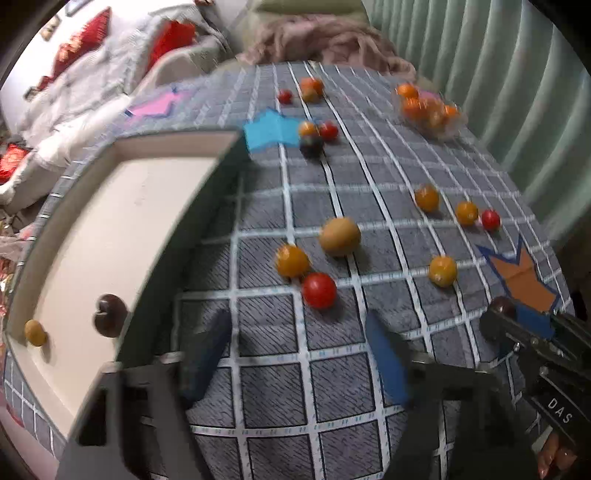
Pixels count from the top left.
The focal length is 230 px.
Q: Which object lies further away from the lens, the brown fruit near (340,236) or the white tray near (111,229)?
A: white tray
Q: Which of the orange tomato near (292,260) and the spot at pixel (285,187) is at the greater distance from the camera?
A: spot at pixel (285,187)
Q: Let me know the depth of the spot at pixel (229,263). I need it in mm.
A: 149
Q: How much is the distance from the spot at pixel (229,263) to the orange tomato near (292,260), in mm?
A: 45
Q: depth from camera for the dark fruit near (110,315)
I need it in mm.
A: 101
Q: Let me know the depth of the spot at pixel (203,422). I need it in mm.
A: 94
Q: How far off is the red tomato near (318,290) from whoever took this picture, in mm?
A: 124
